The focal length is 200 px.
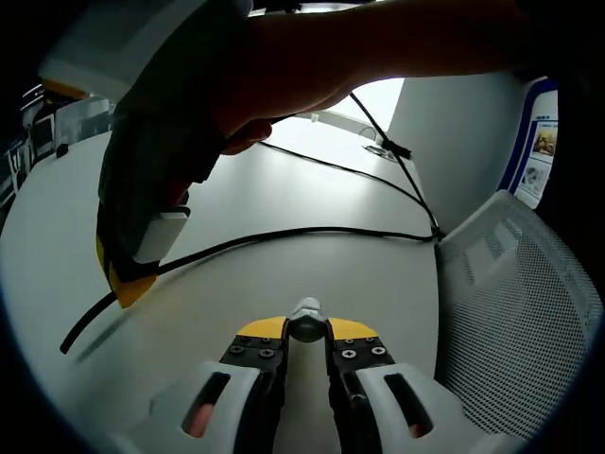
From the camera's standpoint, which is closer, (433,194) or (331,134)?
(331,134)

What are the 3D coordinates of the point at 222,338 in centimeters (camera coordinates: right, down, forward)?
(-5.5, 7.1, 10.9)

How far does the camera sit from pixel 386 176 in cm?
58.2

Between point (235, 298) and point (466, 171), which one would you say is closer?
point (235, 298)

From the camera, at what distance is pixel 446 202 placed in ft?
6.601

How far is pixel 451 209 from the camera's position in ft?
6.581

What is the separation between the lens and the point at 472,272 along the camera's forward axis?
20.2cm

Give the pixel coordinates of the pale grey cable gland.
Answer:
(304, 323)

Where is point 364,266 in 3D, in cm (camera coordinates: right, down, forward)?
(6.3, 3.9, 20.7)

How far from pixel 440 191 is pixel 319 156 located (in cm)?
217.6

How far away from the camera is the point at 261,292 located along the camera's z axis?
0.149 m

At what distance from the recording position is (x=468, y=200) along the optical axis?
1.831 meters

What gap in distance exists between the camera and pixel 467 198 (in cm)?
182.9

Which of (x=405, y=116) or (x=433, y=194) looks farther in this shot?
(x=433, y=194)

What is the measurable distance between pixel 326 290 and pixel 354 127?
2.542m

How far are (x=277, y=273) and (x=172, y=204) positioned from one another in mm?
117

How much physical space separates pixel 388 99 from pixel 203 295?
8.624ft

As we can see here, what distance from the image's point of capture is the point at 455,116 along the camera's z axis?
5.011 ft
